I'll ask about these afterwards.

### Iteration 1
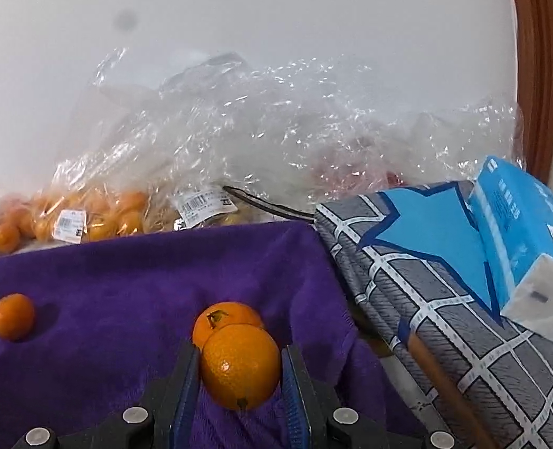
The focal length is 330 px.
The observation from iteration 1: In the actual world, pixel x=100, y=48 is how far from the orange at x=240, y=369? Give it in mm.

411 mm

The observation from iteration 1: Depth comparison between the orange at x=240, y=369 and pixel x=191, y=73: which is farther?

Pixel x=191, y=73


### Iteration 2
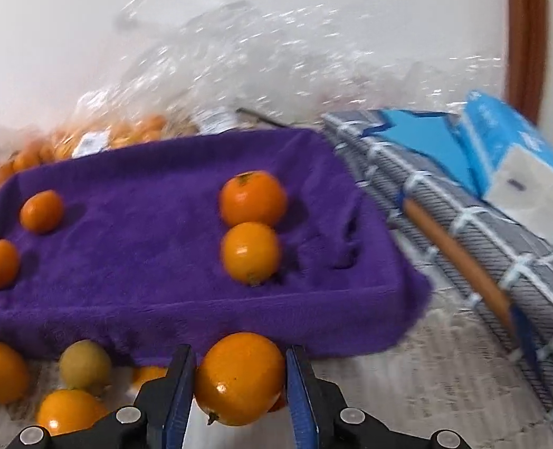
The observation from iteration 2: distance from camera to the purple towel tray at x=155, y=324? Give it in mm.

126 mm


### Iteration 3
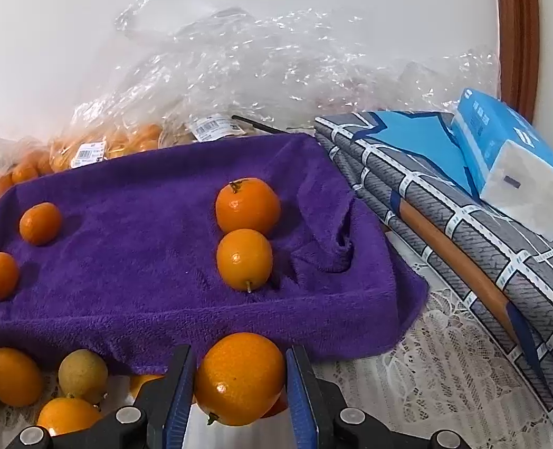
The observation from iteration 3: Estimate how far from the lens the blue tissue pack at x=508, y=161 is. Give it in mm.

186 mm

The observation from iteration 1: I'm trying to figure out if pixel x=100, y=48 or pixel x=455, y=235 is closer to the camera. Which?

Pixel x=455, y=235

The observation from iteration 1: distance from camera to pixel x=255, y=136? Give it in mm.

352 mm

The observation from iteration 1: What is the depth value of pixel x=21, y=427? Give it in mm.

126 mm

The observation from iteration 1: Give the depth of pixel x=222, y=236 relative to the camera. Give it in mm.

257 mm

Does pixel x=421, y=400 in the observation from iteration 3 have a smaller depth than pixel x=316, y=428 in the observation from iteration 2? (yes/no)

No

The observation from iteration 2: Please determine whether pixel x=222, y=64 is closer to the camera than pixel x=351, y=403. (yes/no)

No

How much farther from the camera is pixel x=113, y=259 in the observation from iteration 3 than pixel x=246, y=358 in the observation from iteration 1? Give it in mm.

109 mm

